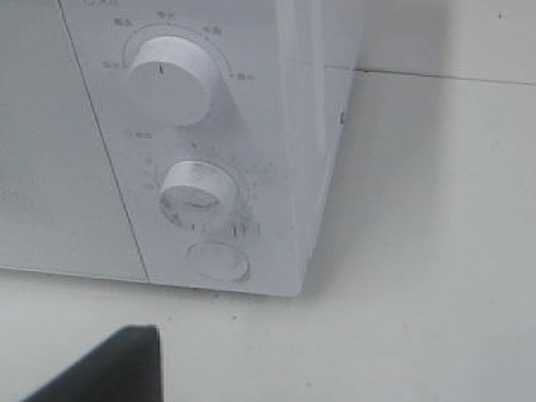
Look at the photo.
Is the gripper's right side, from the camera's view, the side facing the dial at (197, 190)?
no
To slide the round button at (175, 80) to the horizontal centre of the photo, which way should it move, right or left?
right
Relative to the dial, does the gripper go toward or away from it when sliding slightly left in the camera's view?
toward
To look directly at the white microwave at (131, 24), should a person sharing the camera's viewpoint turn left or right?
left
